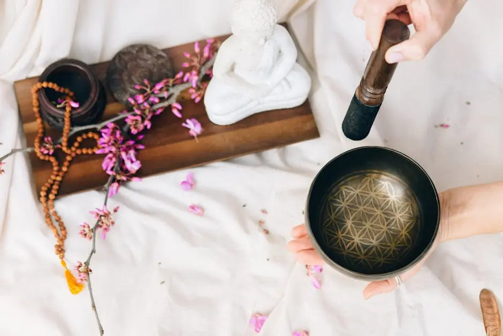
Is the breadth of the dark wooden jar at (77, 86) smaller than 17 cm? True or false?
True

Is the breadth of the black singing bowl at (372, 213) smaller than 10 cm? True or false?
False

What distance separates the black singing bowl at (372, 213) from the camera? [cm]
89.4 cm

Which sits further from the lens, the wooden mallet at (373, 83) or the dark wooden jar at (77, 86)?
The dark wooden jar

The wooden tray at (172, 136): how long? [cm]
37.3 cm

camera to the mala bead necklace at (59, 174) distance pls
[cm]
94.4 cm

